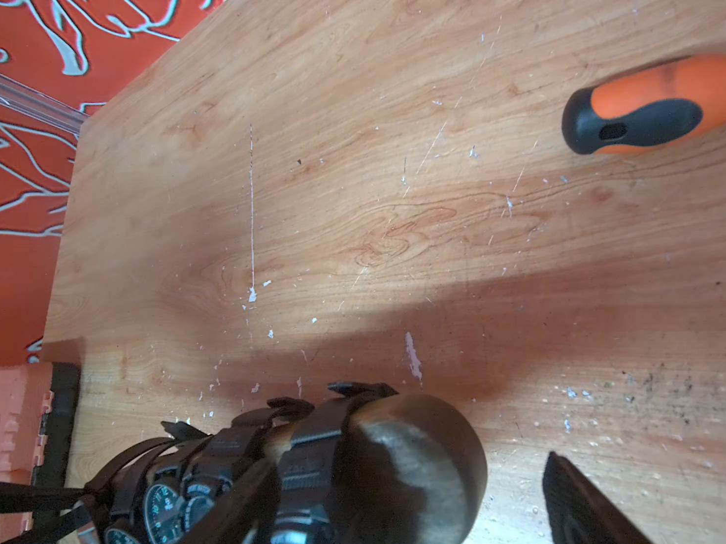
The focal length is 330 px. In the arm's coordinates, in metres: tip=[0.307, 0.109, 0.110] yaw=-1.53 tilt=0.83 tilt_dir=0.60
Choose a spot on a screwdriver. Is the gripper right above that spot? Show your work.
Screwdriver: at (667, 112)
Spot straight below the gripper: (437, 463)
Offset right in the image: about 0.082 m
Offset up in the image: about 0.128 m
Image right, in the arm's axes = (cos(yaw), sin(yaw)) = (cos(-1.53), sin(-1.53)) = (0.041, -0.999)
Image up, in the arm's axes = (-sin(yaw), cos(yaw)) = (0.999, 0.041)
Move = offset right * image right + offset up * image up = 0.082 * (0.041, -0.999) + 0.128 * (0.999, 0.041) = (0.131, -0.077) m
Goal = tip + move = (0.307, 0.109) + (0.131, -0.077) = (0.438, 0.032) m
Length of the move = sqrt(0.131^2 + (-0.077)^2) = 0.152 m
Lined up (within 0.02 m)? 0.152 >= 0.02, so no
